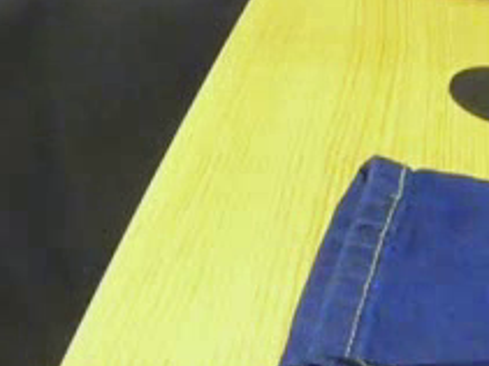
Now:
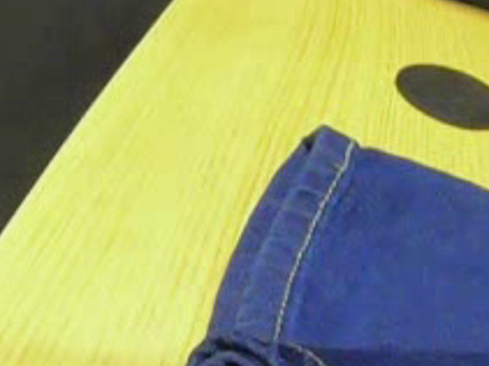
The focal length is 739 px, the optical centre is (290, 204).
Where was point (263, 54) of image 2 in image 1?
[319, 80]
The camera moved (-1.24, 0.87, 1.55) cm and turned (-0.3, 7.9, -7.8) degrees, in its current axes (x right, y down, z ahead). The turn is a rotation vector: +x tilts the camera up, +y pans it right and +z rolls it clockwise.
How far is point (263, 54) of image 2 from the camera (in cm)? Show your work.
Match in image 1: (319, 80)
Lens distortion: too large to triangulate
Depth: about 34.1 cm
